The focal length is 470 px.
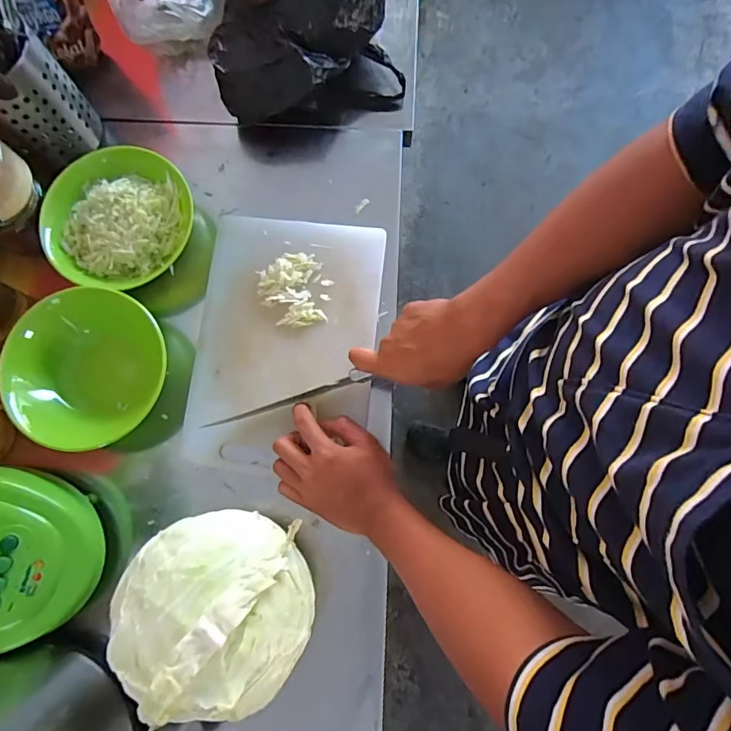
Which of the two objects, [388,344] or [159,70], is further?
[159,70]

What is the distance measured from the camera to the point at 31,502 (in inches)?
18.08

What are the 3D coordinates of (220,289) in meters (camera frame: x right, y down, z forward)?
(-0.174, -0.091, 0.561)

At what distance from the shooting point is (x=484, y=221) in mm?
1410

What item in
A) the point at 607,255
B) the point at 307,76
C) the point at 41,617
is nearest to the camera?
the point at 607,255

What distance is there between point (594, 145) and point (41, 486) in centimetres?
159.1

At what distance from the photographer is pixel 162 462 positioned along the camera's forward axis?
0.81m

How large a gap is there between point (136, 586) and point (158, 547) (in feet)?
0.11

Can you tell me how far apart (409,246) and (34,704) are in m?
1.26

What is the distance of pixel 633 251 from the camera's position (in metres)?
0.36

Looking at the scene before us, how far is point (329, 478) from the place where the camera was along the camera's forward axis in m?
0.47

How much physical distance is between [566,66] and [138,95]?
4.480ft

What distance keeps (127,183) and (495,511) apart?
527 millimetres

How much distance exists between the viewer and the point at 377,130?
612mm

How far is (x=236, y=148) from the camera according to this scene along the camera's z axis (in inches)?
23.88

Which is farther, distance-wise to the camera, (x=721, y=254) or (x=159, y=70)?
(x=159, y=70)

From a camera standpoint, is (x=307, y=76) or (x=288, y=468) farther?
(x=307, y=76)

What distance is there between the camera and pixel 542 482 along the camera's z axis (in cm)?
35.1

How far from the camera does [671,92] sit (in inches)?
57.73

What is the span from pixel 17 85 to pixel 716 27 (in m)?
1.98

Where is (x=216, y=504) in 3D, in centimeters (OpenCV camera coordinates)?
(-26.2, 24.3, 82.2)

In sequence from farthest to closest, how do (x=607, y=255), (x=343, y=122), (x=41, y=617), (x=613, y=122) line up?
(x=613, y=122)
(x=343, y=122)
(x=41, y=617)
(x=607, y=255)

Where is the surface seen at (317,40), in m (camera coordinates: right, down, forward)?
(-0.057, -0.386, 0.557)
